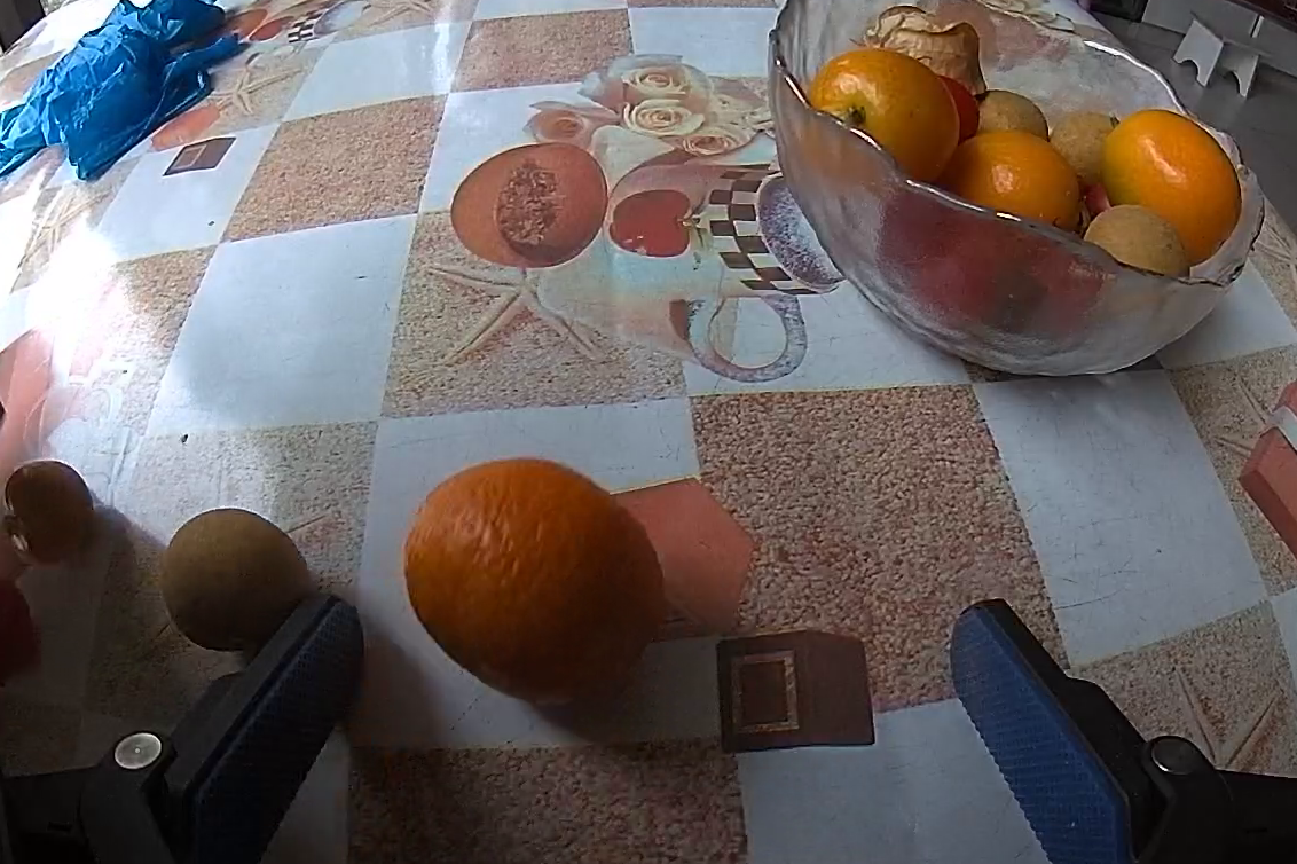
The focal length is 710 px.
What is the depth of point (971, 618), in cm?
10.1
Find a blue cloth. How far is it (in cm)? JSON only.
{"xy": [133, 73], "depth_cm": 21.0}
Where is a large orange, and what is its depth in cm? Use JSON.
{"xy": [534, 580], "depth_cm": 8.8}
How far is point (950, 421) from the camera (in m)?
0.140
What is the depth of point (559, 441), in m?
0.136
